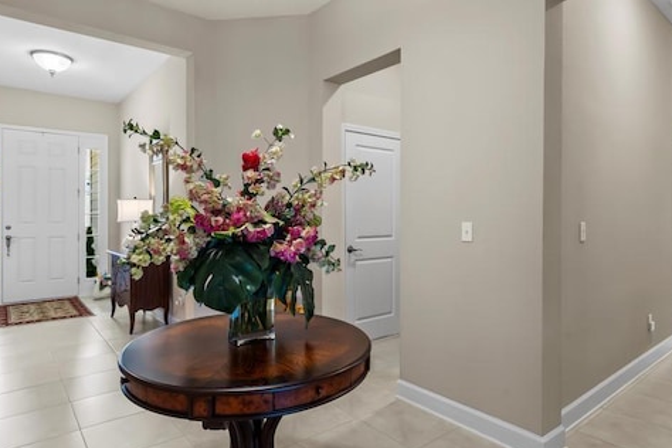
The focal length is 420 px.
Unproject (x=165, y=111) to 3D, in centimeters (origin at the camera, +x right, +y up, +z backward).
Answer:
(-189, 125, -462)

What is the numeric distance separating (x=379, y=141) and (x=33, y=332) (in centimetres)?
405

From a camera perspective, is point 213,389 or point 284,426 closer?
point 213,389

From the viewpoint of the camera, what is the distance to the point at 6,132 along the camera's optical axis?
18.3 feet

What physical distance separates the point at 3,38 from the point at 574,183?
5200 mm

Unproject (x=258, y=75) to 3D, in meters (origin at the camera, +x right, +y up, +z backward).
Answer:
(-0.67, 1.29, -3.63)

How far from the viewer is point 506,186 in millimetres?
2248

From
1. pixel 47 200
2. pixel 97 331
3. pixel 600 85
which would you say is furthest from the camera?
pixel 47 200

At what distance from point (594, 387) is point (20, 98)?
23.7 feet

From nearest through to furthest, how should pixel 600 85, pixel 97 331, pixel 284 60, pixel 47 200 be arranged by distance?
pixel 600 85, pixel 284 60, pixel 97 331, pixel 47 200

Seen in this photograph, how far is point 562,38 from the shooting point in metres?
2.25

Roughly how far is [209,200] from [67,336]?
3760mm

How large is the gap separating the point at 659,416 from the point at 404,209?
2.00 m

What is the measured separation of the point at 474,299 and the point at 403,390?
862 millimetres

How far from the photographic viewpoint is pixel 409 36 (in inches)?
107

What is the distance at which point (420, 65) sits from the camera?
8.75 ft

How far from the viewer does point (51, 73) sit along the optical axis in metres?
4.46

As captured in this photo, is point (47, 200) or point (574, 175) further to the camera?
point (47, 200)

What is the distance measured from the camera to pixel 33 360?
3.54 metres

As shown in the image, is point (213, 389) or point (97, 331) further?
point (97, 331)

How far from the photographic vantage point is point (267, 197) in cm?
364

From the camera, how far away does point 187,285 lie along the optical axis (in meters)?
1.51

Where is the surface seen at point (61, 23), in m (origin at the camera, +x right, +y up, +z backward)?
(-1.93, 1.41, -2.90)
